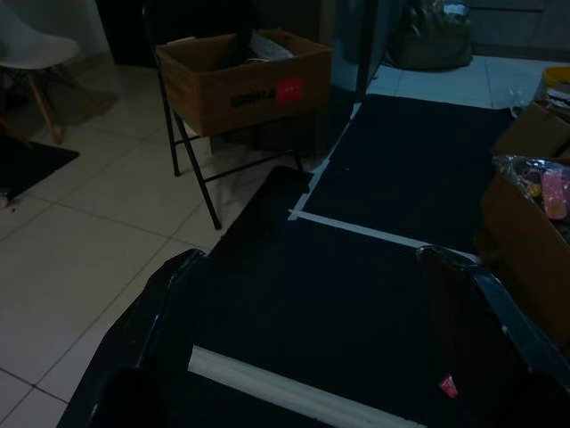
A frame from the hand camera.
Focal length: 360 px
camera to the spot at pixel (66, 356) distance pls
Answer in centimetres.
roughly 94.7 cm
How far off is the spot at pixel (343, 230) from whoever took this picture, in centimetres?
roughly 125.9 cm
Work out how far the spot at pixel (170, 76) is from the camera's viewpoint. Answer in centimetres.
roughly 101.9 cm
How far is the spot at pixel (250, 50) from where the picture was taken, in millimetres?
roughly 1102 mm
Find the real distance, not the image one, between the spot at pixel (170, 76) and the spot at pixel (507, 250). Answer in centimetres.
roughly 104.0 cm
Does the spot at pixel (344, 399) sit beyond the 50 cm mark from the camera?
yes
